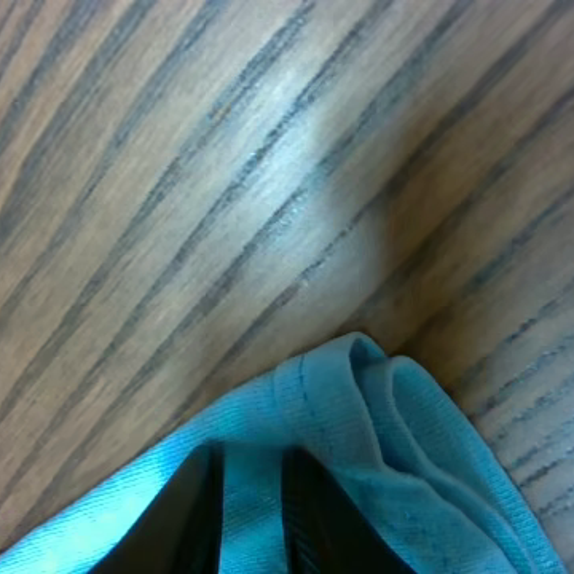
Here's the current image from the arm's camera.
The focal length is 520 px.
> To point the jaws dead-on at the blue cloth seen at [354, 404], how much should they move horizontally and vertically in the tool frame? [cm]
right by 1.7, up by 1.7
